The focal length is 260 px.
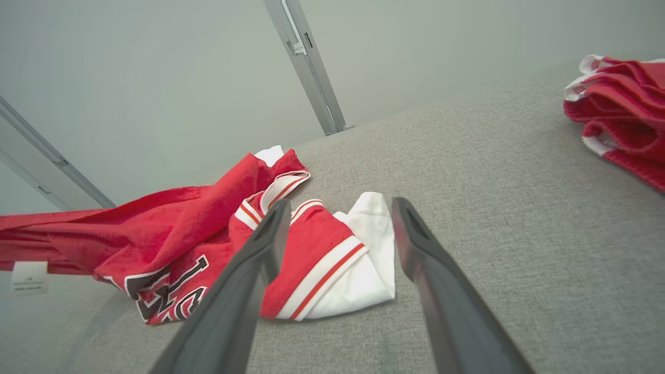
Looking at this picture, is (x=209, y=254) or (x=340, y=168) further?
(x=340, y=168)

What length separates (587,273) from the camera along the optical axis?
14.1 cm

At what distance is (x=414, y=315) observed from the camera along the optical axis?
16.0 cm

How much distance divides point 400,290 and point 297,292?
71 millimetres

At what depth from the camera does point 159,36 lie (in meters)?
0.641

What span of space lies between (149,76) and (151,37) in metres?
0.108

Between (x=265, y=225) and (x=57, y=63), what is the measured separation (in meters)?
1.039

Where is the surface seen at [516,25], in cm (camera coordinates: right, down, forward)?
(42.2, -36.9, 56.9)

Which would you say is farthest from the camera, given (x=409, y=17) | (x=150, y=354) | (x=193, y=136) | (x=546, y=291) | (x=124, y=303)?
(x=193, y=136)

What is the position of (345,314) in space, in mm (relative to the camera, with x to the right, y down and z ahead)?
(10, 88, 177)

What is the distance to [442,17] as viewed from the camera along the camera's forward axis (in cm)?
57.4

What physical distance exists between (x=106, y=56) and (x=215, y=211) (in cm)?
75.2

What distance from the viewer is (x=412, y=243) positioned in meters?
0.084

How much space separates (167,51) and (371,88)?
54.6 cm

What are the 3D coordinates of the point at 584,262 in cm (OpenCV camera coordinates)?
(14.9, 4.4, 14.6)

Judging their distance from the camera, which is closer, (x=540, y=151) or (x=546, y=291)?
(x=546, y=291)

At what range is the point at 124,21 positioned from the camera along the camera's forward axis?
62.2cm

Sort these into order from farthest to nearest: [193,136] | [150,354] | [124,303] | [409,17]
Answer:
[193,136], [409,17], [124,303], [150,354]

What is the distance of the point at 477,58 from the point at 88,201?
1443mm

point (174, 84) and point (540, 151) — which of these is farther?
point (174, 84)

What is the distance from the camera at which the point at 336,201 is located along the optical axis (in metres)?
0.269

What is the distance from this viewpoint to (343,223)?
0.683 feet

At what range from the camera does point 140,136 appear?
0.838 meters
